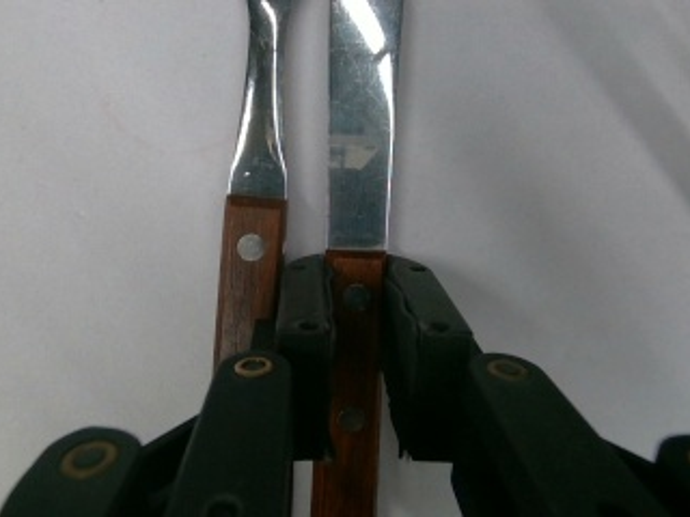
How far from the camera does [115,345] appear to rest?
0.344 ft

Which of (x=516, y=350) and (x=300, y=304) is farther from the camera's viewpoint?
(x=516, y=350)

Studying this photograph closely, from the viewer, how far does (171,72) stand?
0.098 meters

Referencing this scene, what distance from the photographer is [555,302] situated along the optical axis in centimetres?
11.2

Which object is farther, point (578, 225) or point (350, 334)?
point (578, 225)

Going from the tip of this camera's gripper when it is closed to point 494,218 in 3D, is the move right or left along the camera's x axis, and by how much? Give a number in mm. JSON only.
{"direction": "right", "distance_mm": 34}

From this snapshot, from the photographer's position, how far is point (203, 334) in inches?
4.18

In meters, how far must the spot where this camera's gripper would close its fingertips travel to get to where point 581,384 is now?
0.060

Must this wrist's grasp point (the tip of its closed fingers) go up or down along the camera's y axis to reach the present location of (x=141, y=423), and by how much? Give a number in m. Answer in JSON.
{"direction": "down", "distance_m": 0.033}

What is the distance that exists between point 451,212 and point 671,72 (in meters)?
0.055

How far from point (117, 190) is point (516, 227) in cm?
8.9

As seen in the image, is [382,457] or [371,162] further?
[382,457]

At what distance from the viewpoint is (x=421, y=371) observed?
0.225 feet

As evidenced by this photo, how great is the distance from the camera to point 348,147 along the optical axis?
0.087 meters

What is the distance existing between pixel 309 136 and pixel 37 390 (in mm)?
87

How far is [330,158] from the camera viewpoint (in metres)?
0.087

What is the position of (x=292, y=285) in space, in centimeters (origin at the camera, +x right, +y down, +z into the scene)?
(-0.9, 0.5, 8.0)

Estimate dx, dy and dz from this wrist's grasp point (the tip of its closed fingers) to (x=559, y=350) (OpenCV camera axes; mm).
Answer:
(50, 15, 0)

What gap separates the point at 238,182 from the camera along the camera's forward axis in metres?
0.098

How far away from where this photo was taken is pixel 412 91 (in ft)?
0.335

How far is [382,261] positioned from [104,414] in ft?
0.251

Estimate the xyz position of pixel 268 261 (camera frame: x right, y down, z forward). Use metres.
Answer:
(-0.014, 0.001, 0.084)

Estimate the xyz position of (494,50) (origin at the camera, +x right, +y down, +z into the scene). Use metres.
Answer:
(0.032, -0.045, 0.103)

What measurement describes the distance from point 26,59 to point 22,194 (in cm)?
2.9

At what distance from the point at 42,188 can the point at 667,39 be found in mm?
140
